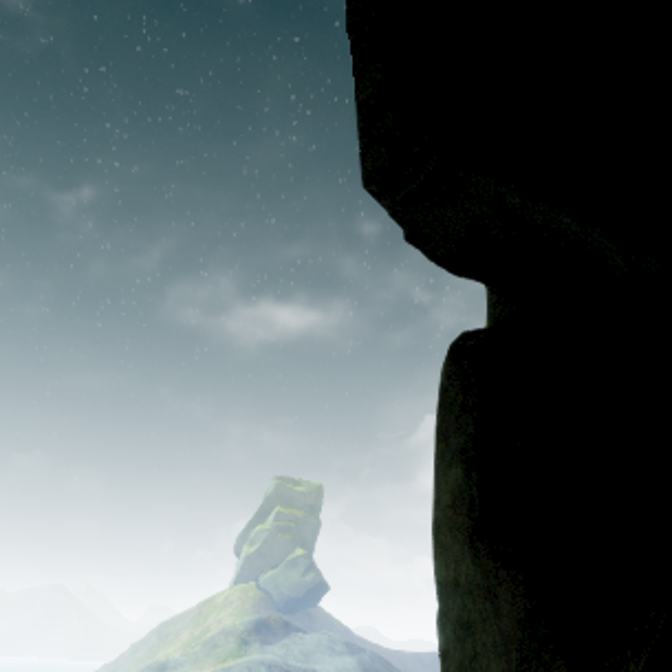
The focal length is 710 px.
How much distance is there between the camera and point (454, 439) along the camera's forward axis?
7.43ft

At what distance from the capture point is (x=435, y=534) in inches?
88.1

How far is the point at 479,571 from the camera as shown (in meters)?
1.95

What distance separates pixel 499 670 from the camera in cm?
181

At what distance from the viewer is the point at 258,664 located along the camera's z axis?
4639 cm

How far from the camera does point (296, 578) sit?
7285 centimetres

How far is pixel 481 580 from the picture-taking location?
6.37 feet

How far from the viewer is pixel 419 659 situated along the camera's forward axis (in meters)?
72.9

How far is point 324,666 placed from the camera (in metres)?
50.7
